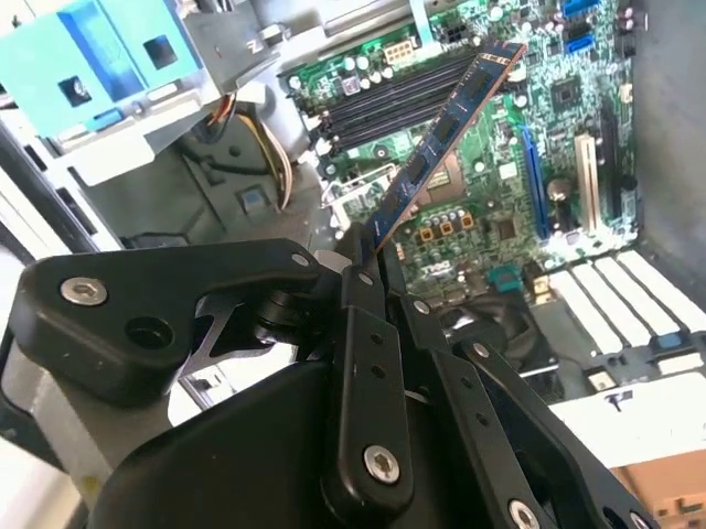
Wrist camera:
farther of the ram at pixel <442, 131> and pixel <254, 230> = pixel <254, 230>
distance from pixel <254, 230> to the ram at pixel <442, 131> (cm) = 23.9
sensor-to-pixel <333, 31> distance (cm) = 32.3
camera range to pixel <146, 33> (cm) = 17.4
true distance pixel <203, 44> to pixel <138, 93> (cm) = 3.6
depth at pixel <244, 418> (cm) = 6.8
